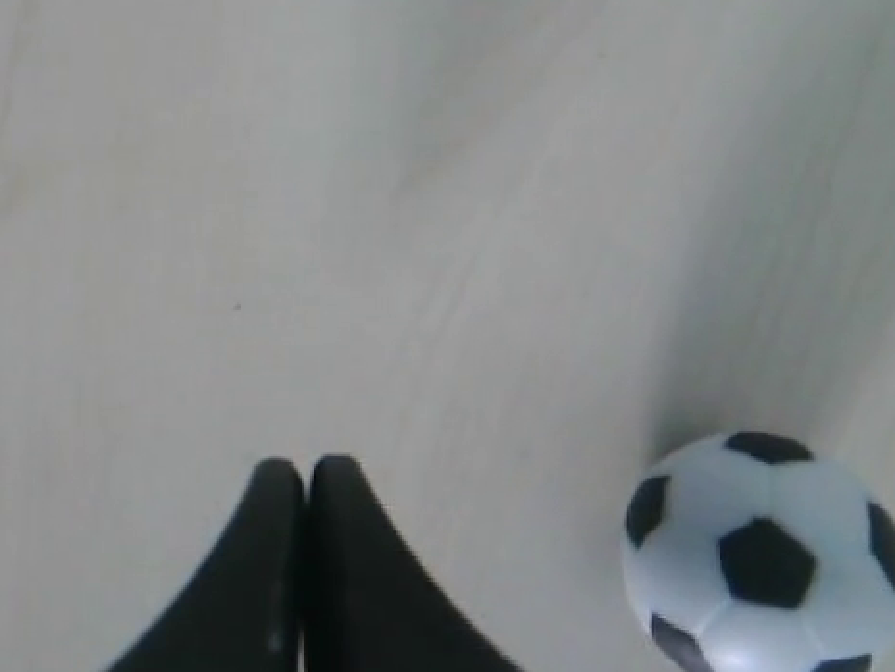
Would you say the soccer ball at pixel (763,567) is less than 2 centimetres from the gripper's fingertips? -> No
